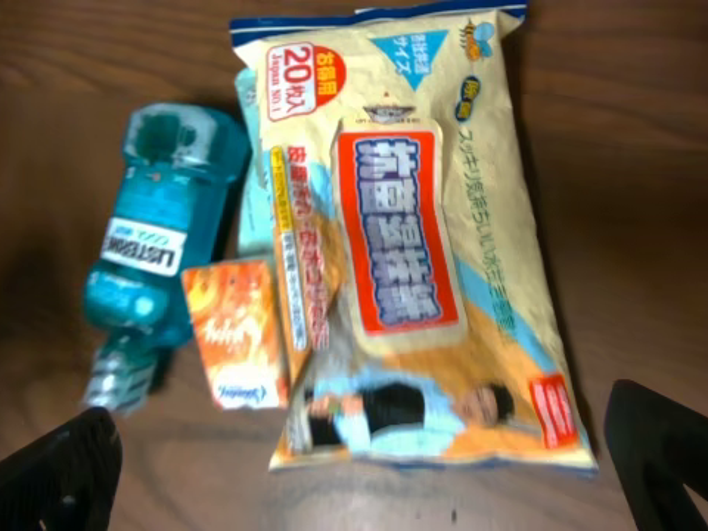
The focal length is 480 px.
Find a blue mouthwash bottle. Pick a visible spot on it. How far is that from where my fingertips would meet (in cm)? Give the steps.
Where the fingertips would meet: pixel (347, 439), depth ≈ 9.5 cm
Blue mouthwash bottle: pixel (186, 142), depth ≈ 25.7 cm
Ahead = object depth - fingertip depth = 25.7 - 9.5 = 16.2 cm
Right of the fingertips ≈ -8.7 cm
Down from the fingertips ≈ -10.0 cm
Total distance = sqrt(ahead^2 + right^2 + down^2) = sqrt(16.2^2 + (-8.7)^2 + (-10.0)^2) = 20.9 cm
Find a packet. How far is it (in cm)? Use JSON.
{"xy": [432, 384], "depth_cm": 18.1}
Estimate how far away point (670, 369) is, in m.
0.200
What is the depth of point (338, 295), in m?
0.181
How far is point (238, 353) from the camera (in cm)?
22.5
